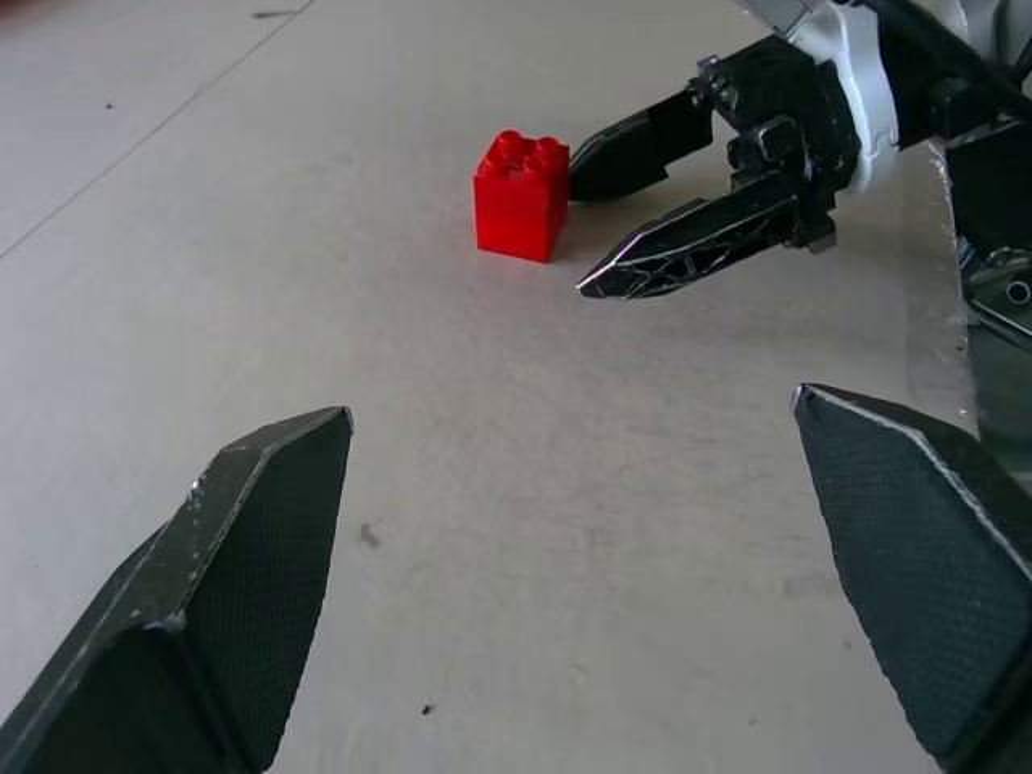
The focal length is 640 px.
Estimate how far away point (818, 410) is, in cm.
9.4
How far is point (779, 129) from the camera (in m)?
0.207
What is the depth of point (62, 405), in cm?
22.6
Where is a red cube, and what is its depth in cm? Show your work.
Pixel: (521, 181)
Edges: (510, 255), (531, 139)
Size in the image = sqrt((531 - 510)^2 + (255 - 139)^2) = 118 px
Actual size ≈ 4.7 cm
Distance from the camera = focal length * actual size / size in the image = 640 * 4.7 / 118 = 25.5 cm
